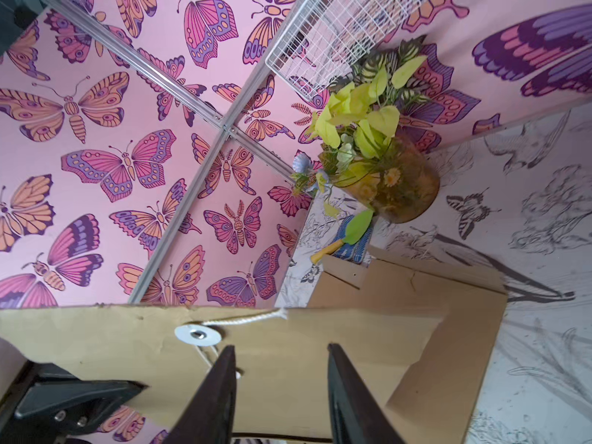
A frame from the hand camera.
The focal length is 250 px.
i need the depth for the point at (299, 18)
17.0 inches

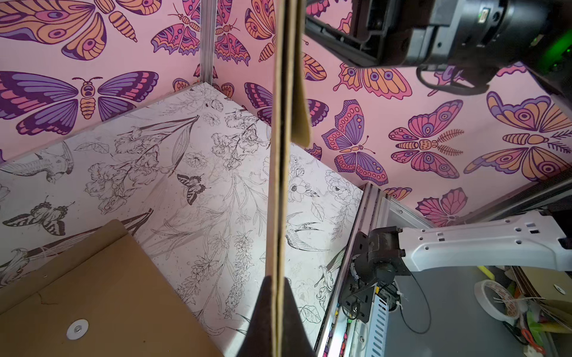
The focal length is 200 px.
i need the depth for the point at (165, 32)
23.1 inches

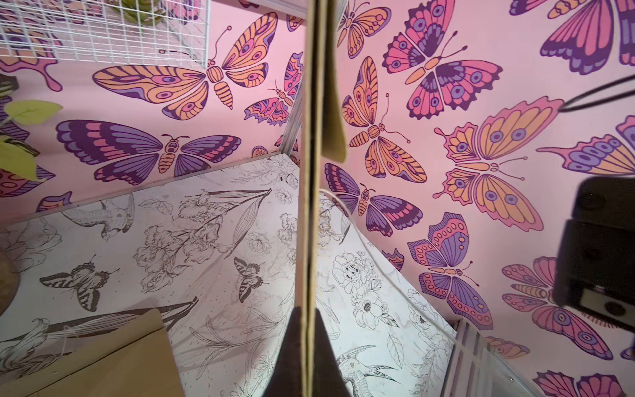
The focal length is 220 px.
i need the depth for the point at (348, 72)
24.3 inches

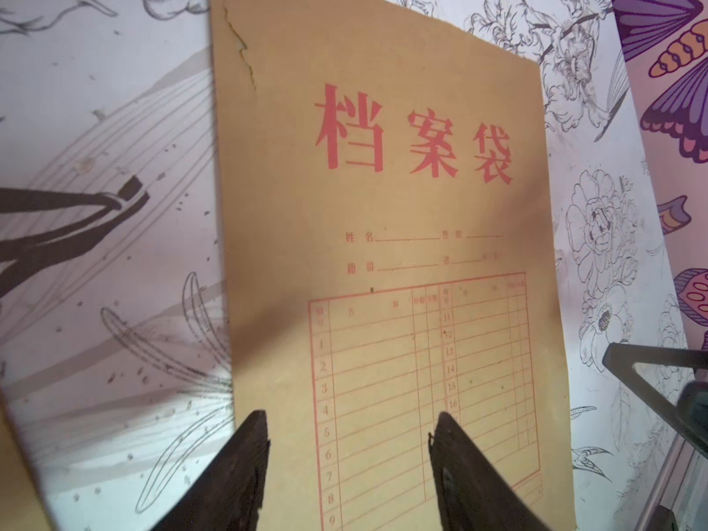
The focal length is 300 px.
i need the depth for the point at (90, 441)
4.1 inches

